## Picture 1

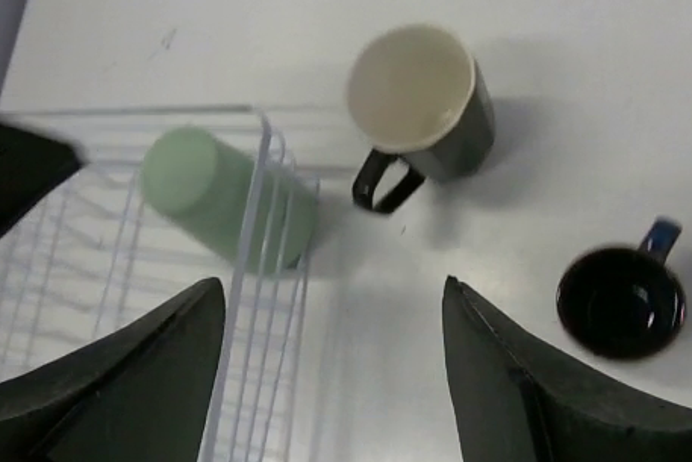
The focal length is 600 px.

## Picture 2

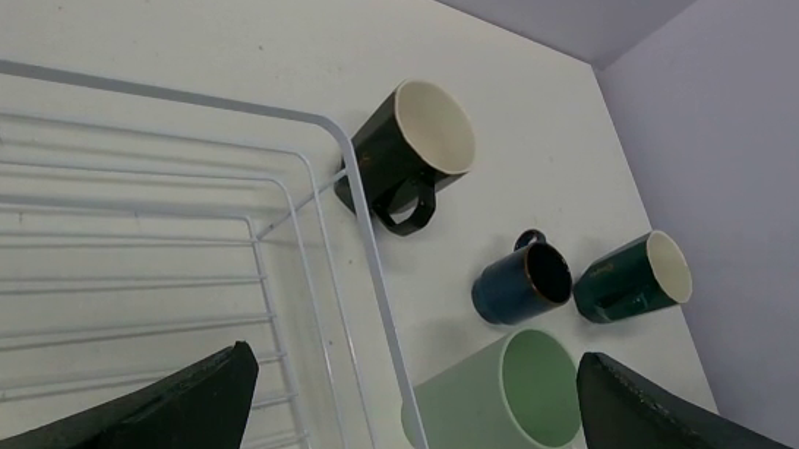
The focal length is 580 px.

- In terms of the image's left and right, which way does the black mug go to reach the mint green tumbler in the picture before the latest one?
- left
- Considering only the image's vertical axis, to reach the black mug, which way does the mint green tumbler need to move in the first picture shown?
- down
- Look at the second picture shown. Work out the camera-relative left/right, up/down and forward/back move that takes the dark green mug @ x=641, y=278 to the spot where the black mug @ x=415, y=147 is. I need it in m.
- 0.230 m left; 0.096 m up; 0.158 m back
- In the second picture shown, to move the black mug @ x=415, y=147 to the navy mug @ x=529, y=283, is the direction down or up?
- down
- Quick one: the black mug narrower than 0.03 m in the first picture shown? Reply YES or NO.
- NO
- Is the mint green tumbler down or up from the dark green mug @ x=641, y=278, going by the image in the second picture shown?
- down
